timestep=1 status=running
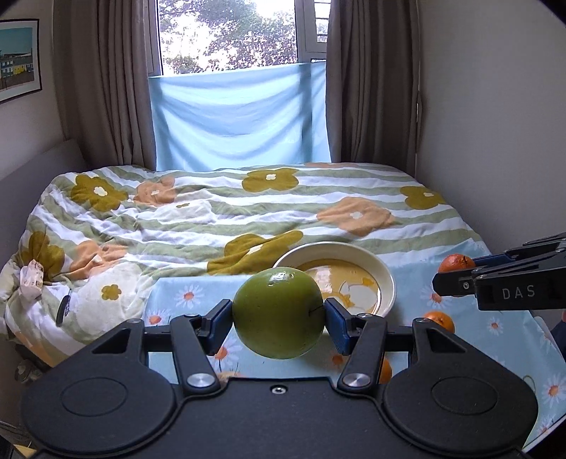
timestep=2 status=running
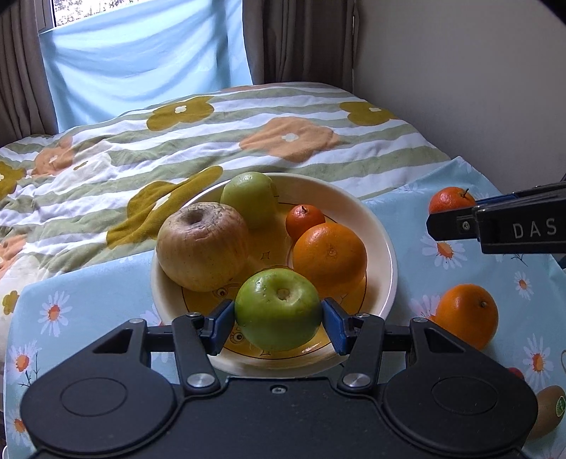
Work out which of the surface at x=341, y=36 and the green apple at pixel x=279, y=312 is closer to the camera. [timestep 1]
The green apple at pixel x=279, y=312.
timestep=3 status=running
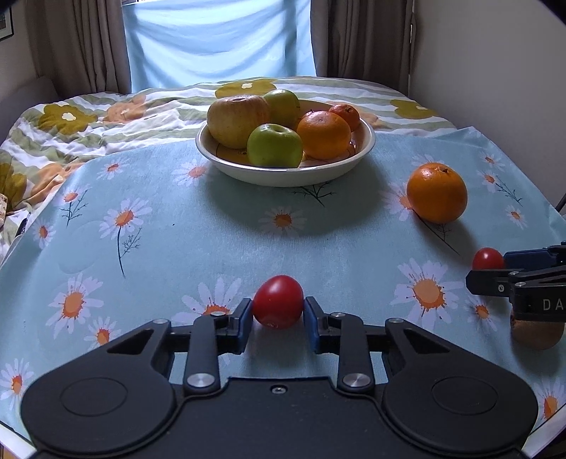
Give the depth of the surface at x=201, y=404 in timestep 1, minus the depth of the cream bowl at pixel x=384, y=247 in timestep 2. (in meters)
-0.162 m.
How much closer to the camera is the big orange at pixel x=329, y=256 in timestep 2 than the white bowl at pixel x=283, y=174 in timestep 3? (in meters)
0.032 m.
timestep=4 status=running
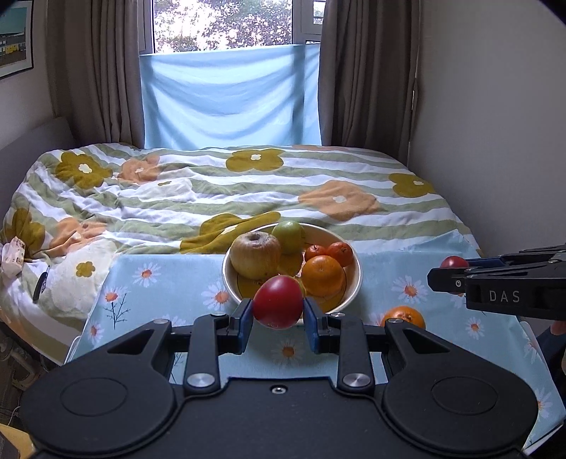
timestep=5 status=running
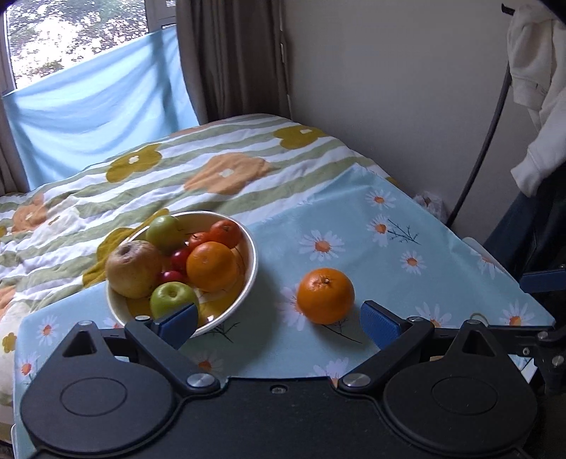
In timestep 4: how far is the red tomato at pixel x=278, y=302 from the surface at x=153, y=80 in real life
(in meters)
1.740 m.
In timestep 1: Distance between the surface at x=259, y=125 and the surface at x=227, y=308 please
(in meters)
1.612 m.
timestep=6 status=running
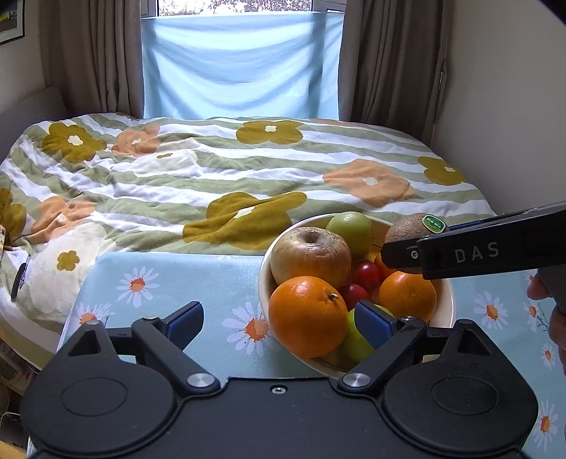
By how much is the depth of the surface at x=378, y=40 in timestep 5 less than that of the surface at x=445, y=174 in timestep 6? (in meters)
0.143 m.
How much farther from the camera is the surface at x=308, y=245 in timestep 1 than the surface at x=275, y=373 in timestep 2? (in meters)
0.330 m.
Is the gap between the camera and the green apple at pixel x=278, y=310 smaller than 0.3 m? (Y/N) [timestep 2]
Y.
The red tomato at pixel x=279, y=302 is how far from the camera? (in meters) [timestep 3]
0.143 m.
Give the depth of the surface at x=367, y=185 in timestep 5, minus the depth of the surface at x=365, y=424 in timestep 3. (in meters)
0.417 m.
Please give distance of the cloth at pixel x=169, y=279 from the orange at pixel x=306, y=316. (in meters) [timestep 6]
0.178 m.
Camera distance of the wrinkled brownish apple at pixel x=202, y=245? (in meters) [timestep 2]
0.173 m.
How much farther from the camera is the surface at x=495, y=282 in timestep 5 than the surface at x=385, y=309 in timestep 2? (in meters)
0.089 m.
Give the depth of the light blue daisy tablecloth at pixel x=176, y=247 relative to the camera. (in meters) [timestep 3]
0.211 m.
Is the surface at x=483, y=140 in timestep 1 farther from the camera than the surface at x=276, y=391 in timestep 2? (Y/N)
Y.
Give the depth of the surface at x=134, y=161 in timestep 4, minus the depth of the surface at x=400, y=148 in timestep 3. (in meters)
0.891 m.
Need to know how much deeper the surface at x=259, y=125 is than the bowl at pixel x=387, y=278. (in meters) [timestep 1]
1.130 m.
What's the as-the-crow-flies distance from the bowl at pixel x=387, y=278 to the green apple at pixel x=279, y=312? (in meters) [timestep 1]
0.333 m.
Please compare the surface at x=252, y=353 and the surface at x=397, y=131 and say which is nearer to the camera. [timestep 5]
The surface at x=252, y=353.
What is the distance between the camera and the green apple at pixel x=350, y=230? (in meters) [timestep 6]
0.271 m.
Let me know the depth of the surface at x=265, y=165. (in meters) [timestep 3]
0.229 m.
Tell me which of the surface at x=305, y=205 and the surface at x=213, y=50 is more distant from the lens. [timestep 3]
The surface at x=213, y=50.
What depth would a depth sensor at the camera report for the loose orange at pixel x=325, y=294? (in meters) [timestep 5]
0.251 m.
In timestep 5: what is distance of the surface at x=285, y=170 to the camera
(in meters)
0.836 m.
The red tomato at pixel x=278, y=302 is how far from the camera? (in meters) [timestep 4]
0.144 m.
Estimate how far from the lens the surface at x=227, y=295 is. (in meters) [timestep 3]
0.180 m.
